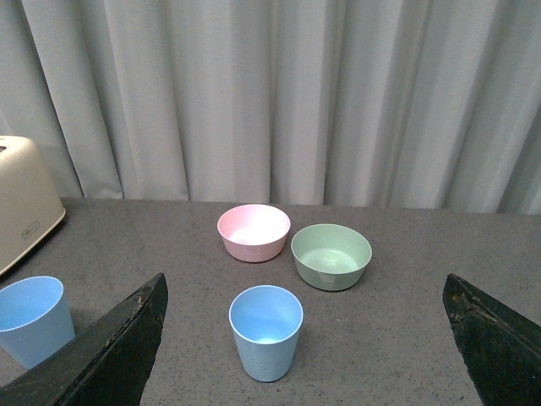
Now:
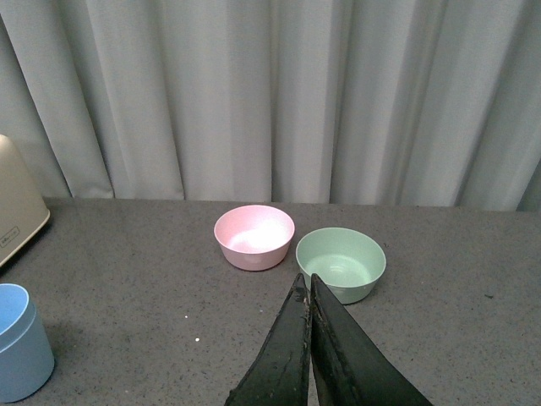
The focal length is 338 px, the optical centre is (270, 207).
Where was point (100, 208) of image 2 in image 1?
[110, 207]
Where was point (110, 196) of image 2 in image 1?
[120, 197]
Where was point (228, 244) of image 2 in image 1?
[230, 238]
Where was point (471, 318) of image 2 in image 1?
hidden
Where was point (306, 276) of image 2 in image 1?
[300, 266]
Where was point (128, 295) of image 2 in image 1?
[138, 282]
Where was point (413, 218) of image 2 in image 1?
[400, 218]
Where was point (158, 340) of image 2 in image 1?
[167, 320]
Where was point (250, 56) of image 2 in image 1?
[251, 69]
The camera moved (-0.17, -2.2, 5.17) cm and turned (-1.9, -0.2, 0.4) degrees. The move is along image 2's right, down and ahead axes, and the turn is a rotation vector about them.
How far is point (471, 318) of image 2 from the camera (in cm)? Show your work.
Match in image 1: hidden, so can't triangulate
Depth by eye: about 41.6 cm
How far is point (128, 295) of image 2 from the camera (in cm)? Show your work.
Match in image 1: (138, 282)
Lens distortion: small
With the camera's turn undone = (138, 282) rotated by (1.9, 0.2, -0.4) degrees = (141, 271)
Disparity in y = 271 - 295 = -24 px
Pixels from centre = 271 - 207 = 64 px
Depth = (focal length * move down - pixels from centre * move ahead) / disparity = (338 * (-2.2) - 64 * 5.17) / (-24) = (-743.6 - 330.88) / (-24) = -1074.48 / (-24) = 44.8 cm
